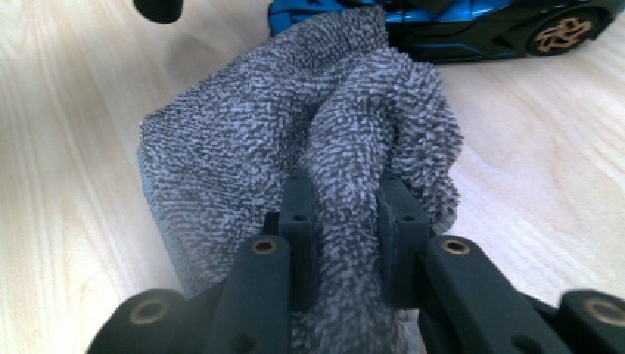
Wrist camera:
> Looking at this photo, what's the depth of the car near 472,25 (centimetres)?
12.1 centimetres
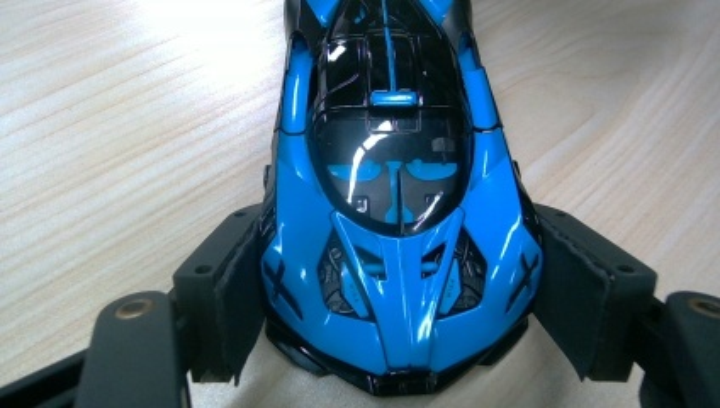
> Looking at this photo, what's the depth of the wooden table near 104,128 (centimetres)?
13.5 centimetres
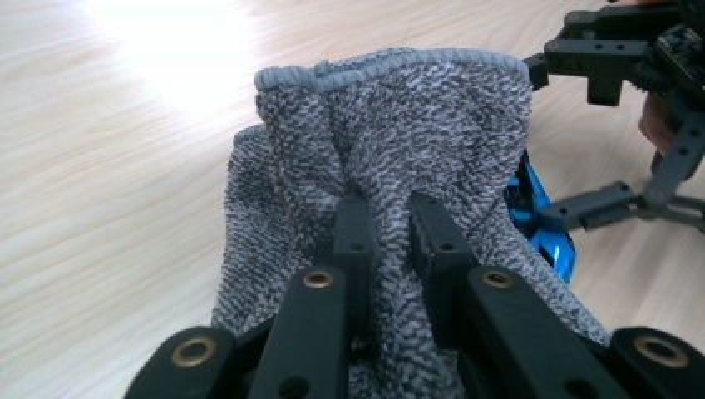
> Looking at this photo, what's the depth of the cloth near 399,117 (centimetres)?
9.3 centimetres
